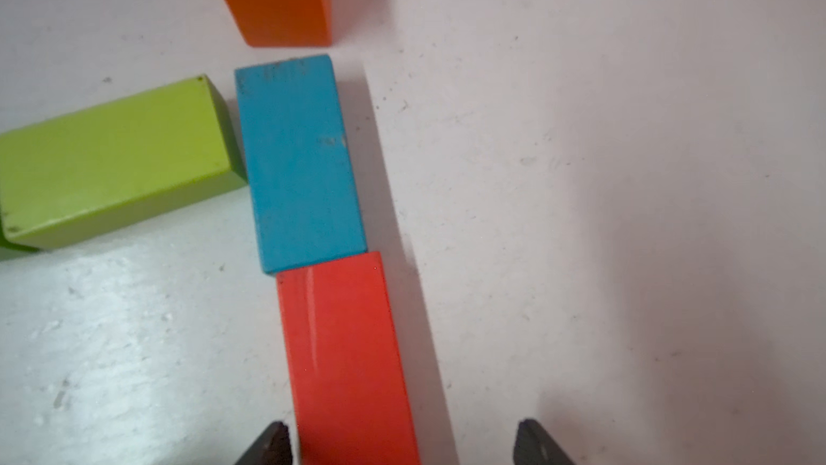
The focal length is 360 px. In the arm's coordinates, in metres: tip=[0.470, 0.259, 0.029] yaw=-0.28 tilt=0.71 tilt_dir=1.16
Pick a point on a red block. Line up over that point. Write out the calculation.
Red block: pixel (350, 387)
Spot straight below the gripper: (410, 440)
Error right in the image ≈ -0.016 m
Error up in the image ≈ 0.013 m
Image right, in the arm's axes = (cos(yaw), sin(yaw)) = (cos(-0.28), sin(-0.28)) = (0.961, -0.276)
Image up, in the arm's axes = (-sin(yaw), cos(yaw)) = (0.276, 0.961)
Move = error right × image right + error up × image up = -0.016 × (0.961, -0.276) + 0.013 × (0.276, 0.961) = (-0.012, 0.017) m
New position = tip + move = (0.470, 0.259) + (-0.012, 0.017) = (0.458, 0.276) m
Distance to move = √((-0.012)² + 0.017²) = 0.021 m
Already lined up (within 0.02 m)? 0.021 ≥ 0.02, so no
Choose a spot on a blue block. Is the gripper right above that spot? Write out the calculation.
Blue block: pixel (301, 160)
Spot straight below the gripper: (410, 440)
Error right in the image ≈ -0.033 m
Error up in the image ≈ 0.071 m
Image right, in the arm's axes = (cos(yaw), sin(yaw)) = (cos(-0.28), sin(-0.28)) = (0.961, -0.276)
Image up, in the arm's axes = (-sin(yaw), cos(yaw)) = (0.276, 0.961)
Move = error right × image right + error up × image up = -0.033 × (0.961, -0.276) + 0.071 × (0.276, 0.961) = (-0.012, 0.077) m
New position = tip + move = (0.470, 0.259) + (-0.012, 0.077) = (0.458, 0.336) m
Distance to move = √((-0.012)² + 0.077²) = 0.078 m
Lined up (within 0.02 m)? 0.078 ≥ 0.02, so no
